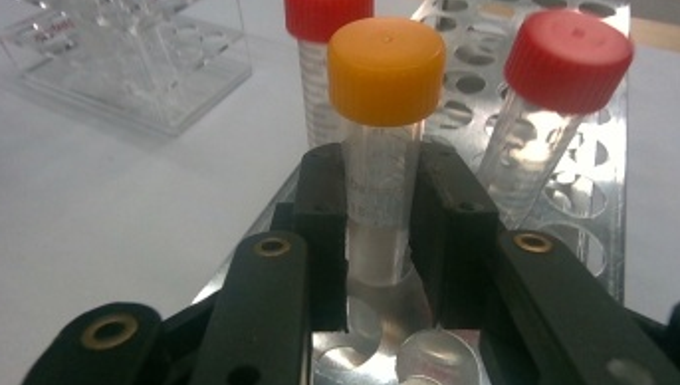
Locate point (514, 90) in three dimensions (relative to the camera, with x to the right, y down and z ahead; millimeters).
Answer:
(35, -20, 85)

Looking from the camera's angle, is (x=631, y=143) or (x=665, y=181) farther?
(x=631, y=143)

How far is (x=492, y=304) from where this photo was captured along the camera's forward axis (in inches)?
3.00

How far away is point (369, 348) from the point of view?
10.3 cm

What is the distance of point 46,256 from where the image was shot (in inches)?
8.27

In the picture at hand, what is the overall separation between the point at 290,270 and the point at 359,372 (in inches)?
1.82

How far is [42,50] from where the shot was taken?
0.283 metres

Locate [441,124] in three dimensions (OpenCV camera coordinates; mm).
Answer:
(37, -25, 156)

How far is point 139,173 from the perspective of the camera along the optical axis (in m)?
0.248

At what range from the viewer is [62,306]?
0.630 feet

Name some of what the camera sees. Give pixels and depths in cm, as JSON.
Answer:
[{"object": "orange-capped tube", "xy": [383, 70], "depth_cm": 6.1}, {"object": "metal rack", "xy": [603, 145], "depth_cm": 14.7}]

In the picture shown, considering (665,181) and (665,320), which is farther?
(665,181)

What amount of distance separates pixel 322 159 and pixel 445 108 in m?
0.088

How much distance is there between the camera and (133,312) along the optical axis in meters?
0.062

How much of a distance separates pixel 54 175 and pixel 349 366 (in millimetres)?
227

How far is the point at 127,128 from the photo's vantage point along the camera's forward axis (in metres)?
0.276

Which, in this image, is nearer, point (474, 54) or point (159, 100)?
point (474, 54)

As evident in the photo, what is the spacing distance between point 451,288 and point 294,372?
0.039 m
